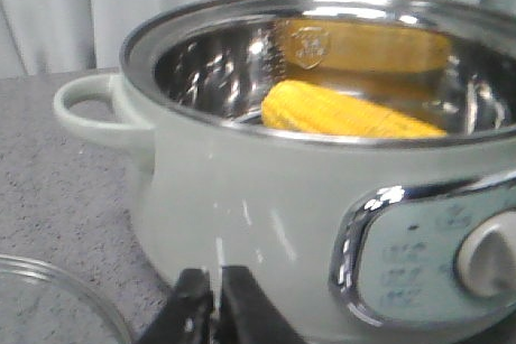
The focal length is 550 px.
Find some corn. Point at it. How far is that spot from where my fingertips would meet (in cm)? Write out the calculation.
Where the fingertips would meet: pixel (211, 333), depth ≈ 11.6 cm
Corn: pixel (296, 105), depth ≈ 36.0 cm
Ahead = object depth - fingertip depth = 36.0 - 11.6 = 24.4 cm
Right of the fingertips ≈ 5.4 cm
Down from the fingertips ≈ -7.9 cm
Total distance = sqrt(ahead^2 + right^2 + down^2) = sqrt(24.4^2 + 5.4^2 + (-7.9)^2) = 26.2 cm
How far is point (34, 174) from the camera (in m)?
0.469
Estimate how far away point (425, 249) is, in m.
0.219
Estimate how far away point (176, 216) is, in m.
0.263
